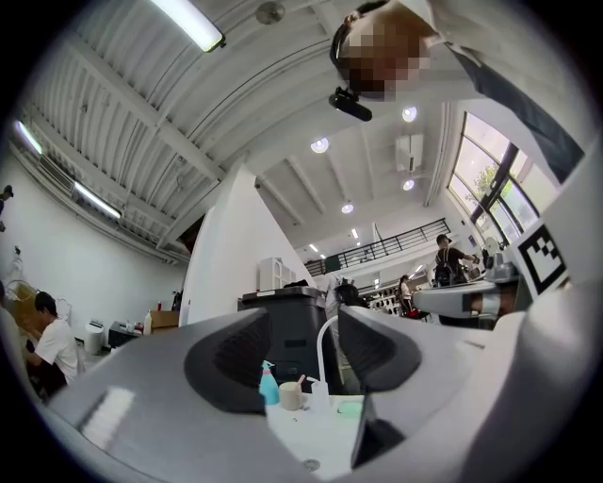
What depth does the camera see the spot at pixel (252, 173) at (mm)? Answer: 1516 mm
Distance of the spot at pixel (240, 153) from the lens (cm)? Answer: 154.1 cm
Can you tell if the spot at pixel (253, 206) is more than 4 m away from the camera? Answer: No
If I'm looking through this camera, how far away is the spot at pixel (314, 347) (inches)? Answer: 26.4 in
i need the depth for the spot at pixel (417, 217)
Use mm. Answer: 5663 mm
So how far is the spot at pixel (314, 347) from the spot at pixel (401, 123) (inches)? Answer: 249.7 in
